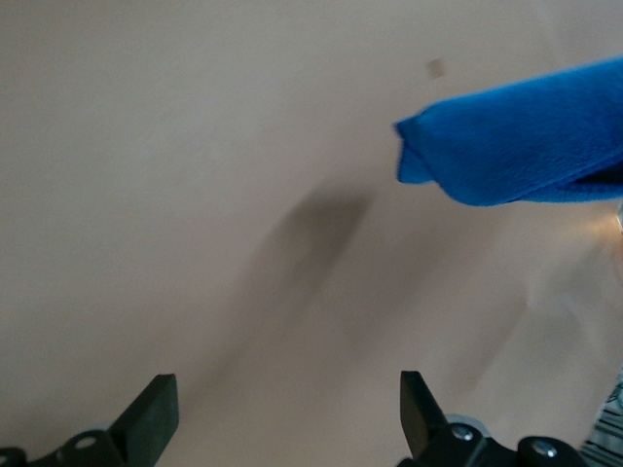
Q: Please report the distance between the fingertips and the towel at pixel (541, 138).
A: 8.5 in.
